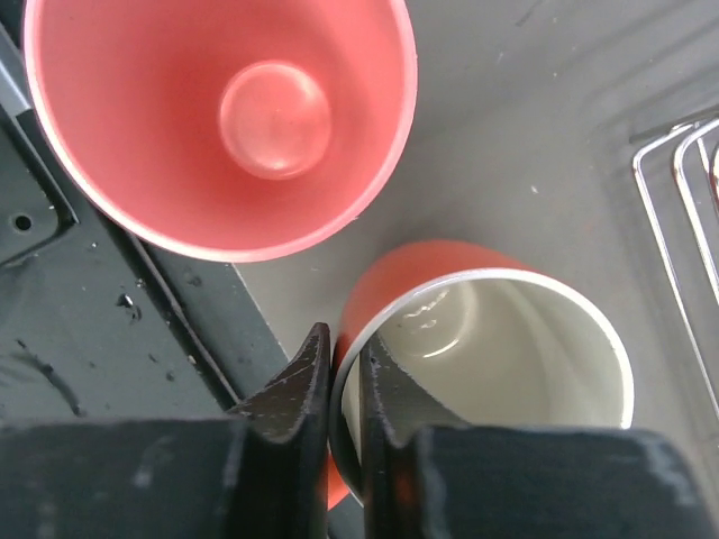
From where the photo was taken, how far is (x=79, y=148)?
0.094 meters

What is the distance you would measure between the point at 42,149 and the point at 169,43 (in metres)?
0.102

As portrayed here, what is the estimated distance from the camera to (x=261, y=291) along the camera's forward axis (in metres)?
0.209

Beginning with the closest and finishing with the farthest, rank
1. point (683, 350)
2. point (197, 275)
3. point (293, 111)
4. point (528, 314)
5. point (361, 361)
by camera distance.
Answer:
1. point (361, 361)
2. point (528, 314)
3. point (293, 111)
4. point (197, 275)
5. point (683, 350)

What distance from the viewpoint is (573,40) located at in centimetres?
19.4

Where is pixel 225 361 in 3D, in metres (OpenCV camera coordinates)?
(-0.068, 0.044, 0.222)

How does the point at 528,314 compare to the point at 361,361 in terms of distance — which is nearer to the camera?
the point at 361,361

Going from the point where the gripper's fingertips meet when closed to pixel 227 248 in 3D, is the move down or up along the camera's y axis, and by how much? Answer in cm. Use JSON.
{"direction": "up", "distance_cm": 2.6}

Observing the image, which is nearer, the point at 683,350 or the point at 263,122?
the point at 263,122

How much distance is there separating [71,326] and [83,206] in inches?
2.22

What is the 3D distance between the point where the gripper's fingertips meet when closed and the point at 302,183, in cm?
7.0

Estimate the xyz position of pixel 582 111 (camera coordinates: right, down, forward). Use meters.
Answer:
(0.103, -0.075, 0.202)

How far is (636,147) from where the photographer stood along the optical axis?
0.681ft

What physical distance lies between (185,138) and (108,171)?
51 millimetres

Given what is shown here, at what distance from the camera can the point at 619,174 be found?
21.0cm

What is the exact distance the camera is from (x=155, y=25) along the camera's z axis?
0.379ft

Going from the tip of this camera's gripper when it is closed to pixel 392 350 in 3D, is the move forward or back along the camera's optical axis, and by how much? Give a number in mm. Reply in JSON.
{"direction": "forward", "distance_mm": 51}

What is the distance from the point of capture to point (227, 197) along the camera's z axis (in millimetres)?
145

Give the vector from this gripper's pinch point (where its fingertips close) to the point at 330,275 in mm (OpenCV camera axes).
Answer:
(-10, -19, 62)

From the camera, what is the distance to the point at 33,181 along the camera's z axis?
18.1 centimetres

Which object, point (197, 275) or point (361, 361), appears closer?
point (361, 361)

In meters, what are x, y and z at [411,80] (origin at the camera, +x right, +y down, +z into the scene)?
(0.011, -0.041, 0.092)

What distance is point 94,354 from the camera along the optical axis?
0.677 ft

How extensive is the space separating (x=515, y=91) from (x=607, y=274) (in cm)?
10.3

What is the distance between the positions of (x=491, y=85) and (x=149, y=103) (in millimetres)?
143

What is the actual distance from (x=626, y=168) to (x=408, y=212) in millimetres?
108

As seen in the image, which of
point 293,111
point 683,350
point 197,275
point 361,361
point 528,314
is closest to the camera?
point 361,361
